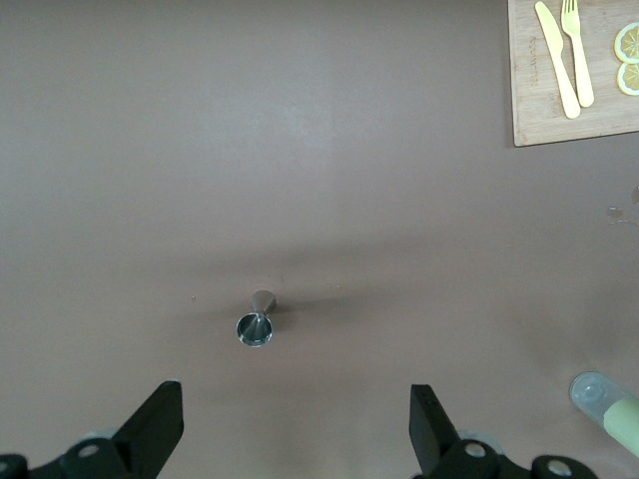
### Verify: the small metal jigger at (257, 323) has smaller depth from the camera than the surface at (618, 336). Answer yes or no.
Yes

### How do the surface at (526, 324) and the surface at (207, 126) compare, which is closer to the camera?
The surface at (207, 126)

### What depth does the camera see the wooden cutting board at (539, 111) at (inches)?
22.6 inches

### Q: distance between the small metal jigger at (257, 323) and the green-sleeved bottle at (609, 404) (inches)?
22.5 inches

